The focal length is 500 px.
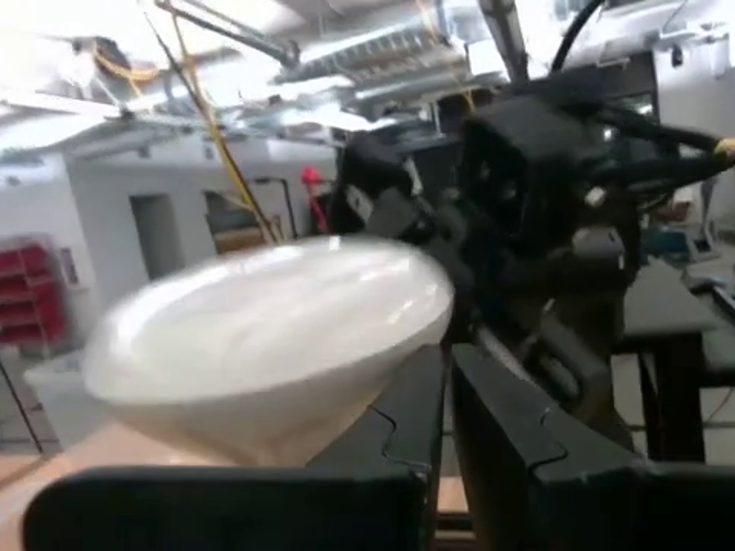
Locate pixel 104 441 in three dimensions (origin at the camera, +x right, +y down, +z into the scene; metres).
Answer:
(-0.445, 0.283, 0.875)

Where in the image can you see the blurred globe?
(268, 337)

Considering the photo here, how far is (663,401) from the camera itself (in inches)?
35.31

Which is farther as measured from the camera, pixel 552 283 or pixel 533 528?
pixel 552 283

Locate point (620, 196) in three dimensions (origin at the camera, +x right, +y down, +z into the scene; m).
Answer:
(0.116, -0.036, 0.219)

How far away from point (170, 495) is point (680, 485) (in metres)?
0.036

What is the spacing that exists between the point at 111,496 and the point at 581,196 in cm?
21.7

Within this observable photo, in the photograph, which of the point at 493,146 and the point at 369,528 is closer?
the point at 369,528

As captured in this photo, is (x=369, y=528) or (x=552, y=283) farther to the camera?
(x=552, y=283)

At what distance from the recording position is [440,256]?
26.4 cm

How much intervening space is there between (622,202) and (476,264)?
7.4 cm

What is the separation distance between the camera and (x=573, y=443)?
0.061 m

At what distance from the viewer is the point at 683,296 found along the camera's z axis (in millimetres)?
1064

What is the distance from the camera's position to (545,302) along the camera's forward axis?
241mm

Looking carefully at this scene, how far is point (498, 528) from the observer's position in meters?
0.073

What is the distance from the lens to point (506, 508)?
69 mm

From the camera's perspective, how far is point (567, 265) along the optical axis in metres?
0.237

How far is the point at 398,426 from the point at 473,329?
17.0cm
